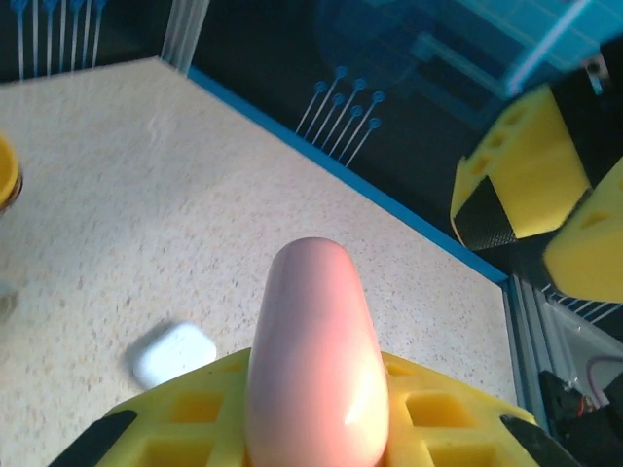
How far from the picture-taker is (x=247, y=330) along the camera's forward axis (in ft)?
1.152

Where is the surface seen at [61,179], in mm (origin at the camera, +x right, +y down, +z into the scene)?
(-247, -53, 371)

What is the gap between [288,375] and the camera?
0.170 feet

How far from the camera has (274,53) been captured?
2.084ft

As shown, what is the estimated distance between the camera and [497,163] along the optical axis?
0.455ft

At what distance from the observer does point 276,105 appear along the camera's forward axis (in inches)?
26.76

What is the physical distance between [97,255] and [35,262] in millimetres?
45

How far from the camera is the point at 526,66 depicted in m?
0.531

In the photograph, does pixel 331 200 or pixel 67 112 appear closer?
pixel 67 112

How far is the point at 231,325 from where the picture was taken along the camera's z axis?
0.346m

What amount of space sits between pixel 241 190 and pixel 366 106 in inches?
10.83

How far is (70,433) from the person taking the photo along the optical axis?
0.237 meters

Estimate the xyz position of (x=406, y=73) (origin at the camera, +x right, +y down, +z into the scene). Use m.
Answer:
(0.147, -0.248, 0.585)

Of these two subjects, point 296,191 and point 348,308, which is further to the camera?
point 296,191

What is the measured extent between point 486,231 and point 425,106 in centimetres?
51.3

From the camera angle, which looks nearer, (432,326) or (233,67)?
(432,326)

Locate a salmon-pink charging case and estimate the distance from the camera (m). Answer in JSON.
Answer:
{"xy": [315, 360], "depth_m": 0.052}

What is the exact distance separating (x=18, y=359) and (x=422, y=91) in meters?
0.588
